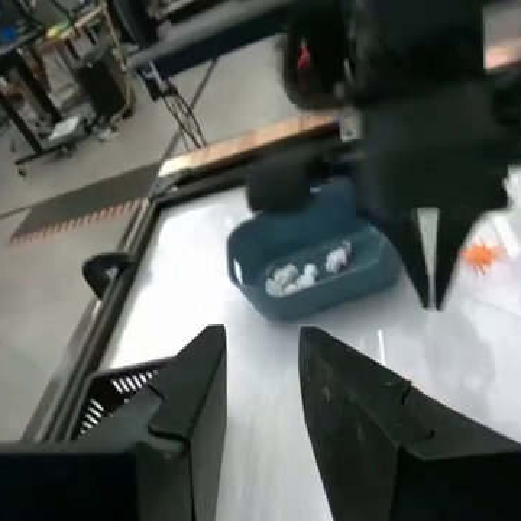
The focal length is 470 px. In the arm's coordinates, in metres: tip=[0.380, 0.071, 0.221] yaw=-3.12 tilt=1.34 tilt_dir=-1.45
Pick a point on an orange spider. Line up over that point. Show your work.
Orange spider: pixel (479, 255)
Where the gripper would land: below the image
Gap right in the image: about 0.132 m
Gap up in the image: about 0.249 m
Image right, in the arm's axes = (cos(yaw), sin(yaw)) = (cos(-3.12), sin(-3.12)) = (-1.000, -0.022)
Image up, in the arm's axes = (-sin(yaw), cos(yaw)) = (0.022, -1.000)
Move = gap right * image right + gap up * image up = 0.132 * (-1.000, -0.022) + 0.249 * (0.022, -1.000) = (-0.127, -0.252) m
Goal = tip + move = (0.380, 0.071) + (-0.127, -0.252) = (0.253, -0.181) m
Length of the move = sqrt((-0.127)^2 + (-0.252)^2) = 0.282 m
Already lined up (within 0.02 m)? 0.282 >= 0.02, so no
